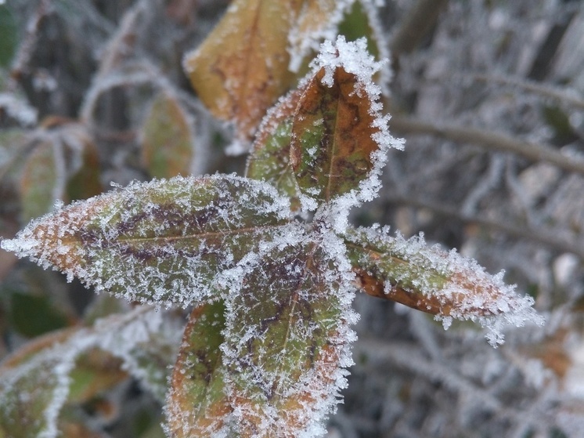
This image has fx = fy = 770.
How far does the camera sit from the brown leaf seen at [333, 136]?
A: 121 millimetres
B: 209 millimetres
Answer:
A
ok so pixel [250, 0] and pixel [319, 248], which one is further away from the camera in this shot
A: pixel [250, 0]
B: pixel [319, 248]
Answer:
A
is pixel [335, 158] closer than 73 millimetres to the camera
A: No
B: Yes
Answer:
A
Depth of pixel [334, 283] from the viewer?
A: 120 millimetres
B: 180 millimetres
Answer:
A
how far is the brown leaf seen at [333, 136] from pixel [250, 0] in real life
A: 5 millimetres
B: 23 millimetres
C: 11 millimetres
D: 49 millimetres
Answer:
D
